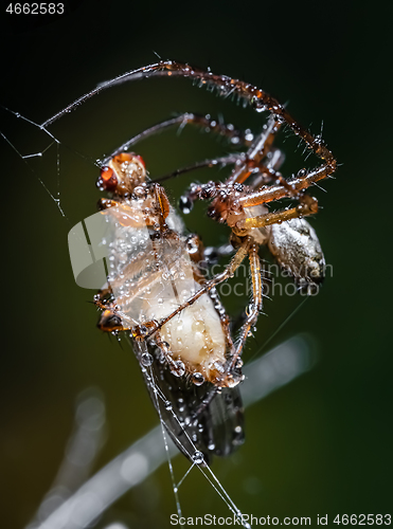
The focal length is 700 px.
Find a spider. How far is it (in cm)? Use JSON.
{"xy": [185, 254], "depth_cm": 2.5}
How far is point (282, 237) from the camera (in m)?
0.026
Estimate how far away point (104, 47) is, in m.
0.028
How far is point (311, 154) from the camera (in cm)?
2.4
